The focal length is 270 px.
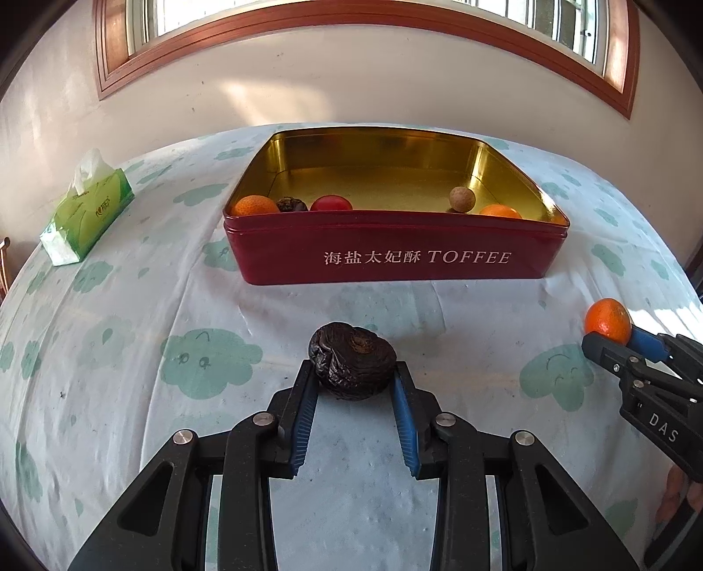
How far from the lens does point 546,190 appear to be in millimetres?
285

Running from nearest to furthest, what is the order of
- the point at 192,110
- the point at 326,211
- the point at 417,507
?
the point at 417,507 → the point at 326,211 → the point at 192,110

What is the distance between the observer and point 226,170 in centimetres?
29.2

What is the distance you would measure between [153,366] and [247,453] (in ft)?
0.370

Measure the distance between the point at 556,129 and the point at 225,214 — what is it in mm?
787

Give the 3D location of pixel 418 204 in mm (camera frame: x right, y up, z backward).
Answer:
(59, 84, -231)

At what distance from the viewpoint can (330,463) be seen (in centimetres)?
10.2

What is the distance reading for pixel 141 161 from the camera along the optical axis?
38.3 centimetres

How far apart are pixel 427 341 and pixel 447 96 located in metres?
0.585

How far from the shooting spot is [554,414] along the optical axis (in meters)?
0.110

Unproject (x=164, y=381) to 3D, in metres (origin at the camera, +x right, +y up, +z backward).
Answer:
(-0.107, -0.048, -0.121)

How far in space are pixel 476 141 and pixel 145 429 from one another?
0.384 metres

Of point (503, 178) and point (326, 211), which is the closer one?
point (326, 211)

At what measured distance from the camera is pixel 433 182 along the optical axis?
26.4 centimetres

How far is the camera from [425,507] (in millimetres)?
88

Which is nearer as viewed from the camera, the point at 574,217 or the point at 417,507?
the point at 417,507

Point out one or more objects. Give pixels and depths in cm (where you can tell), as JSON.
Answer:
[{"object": "dark wrinkled fruit", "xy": [353, 365], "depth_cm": 10.4}, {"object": "mandarin", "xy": [607, 320]}, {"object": "brown longan", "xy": [462, 198], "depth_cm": 21.0}, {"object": "red toffee tin", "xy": [396, 255], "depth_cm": 15.4}, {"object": "green tissue pack", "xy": [88, 211]}]

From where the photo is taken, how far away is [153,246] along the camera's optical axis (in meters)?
0.197
